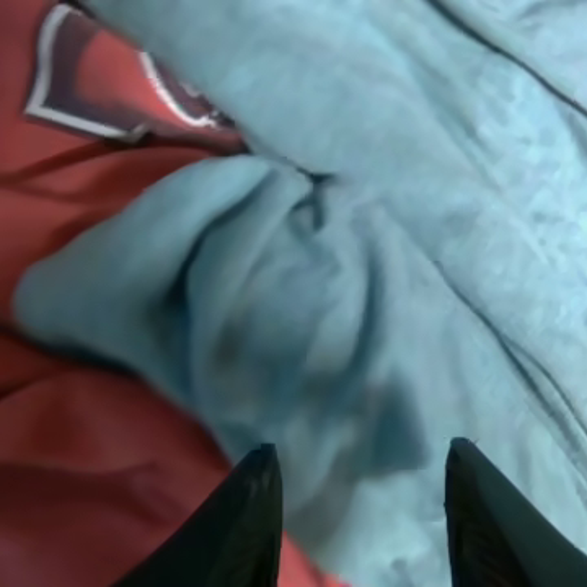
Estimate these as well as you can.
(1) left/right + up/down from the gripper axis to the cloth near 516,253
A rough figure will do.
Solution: right: 4cm, up: 2cm
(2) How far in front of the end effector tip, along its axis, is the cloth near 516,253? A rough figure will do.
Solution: 6cm
